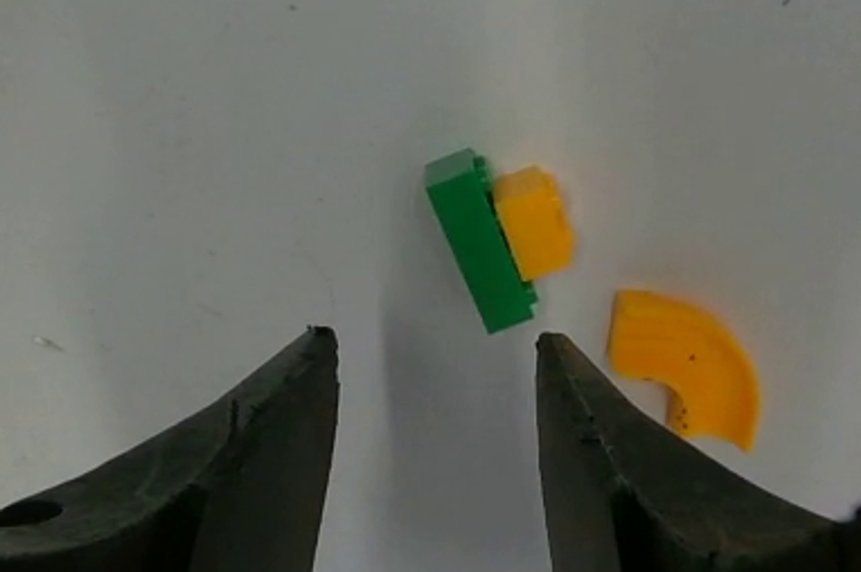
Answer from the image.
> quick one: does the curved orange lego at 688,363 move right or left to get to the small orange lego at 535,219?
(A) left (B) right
A
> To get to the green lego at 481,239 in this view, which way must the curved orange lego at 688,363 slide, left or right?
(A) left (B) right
A
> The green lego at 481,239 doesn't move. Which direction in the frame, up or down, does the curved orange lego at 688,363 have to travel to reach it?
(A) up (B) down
A
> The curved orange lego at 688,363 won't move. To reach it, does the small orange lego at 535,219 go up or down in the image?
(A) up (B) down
B
